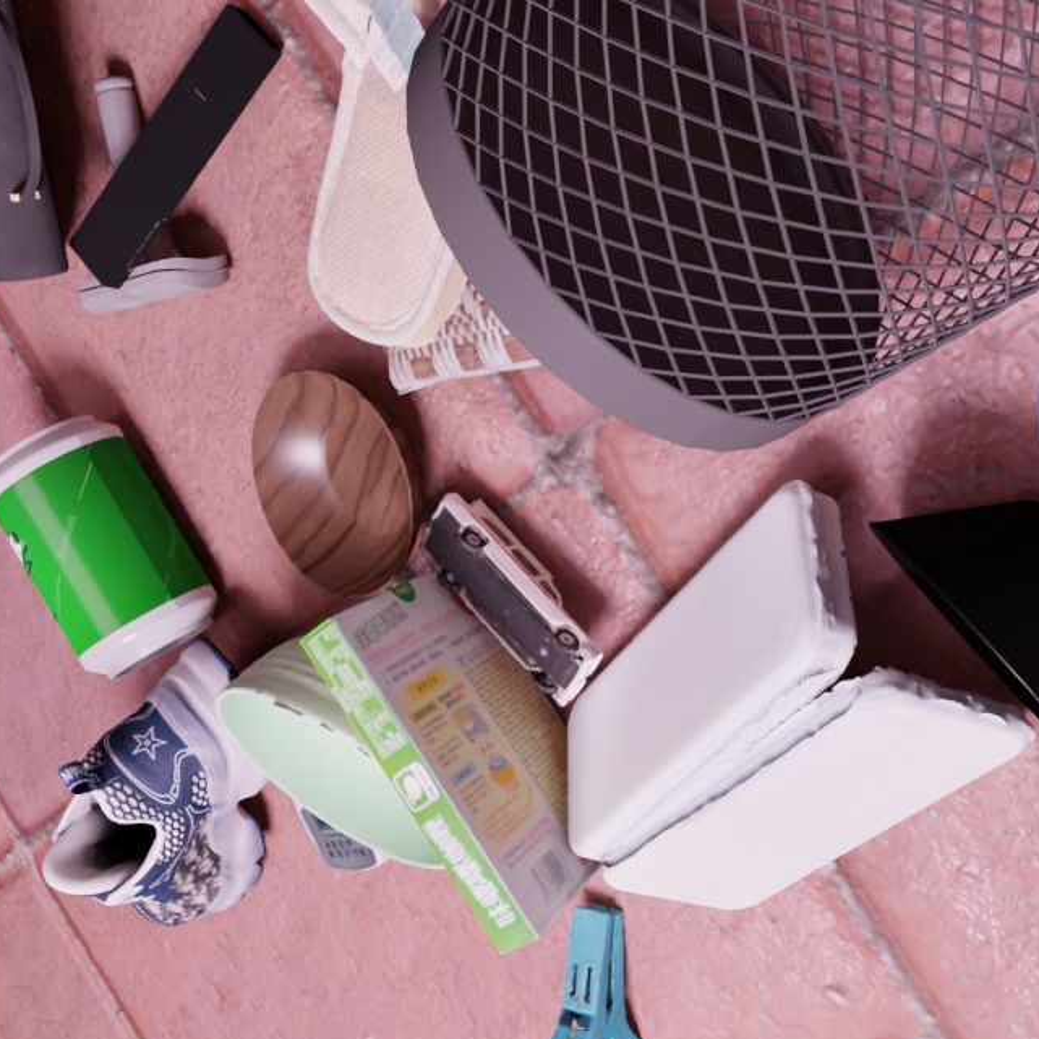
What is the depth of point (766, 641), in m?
0.608
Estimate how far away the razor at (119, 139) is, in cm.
78.5
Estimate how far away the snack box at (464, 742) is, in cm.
70.9
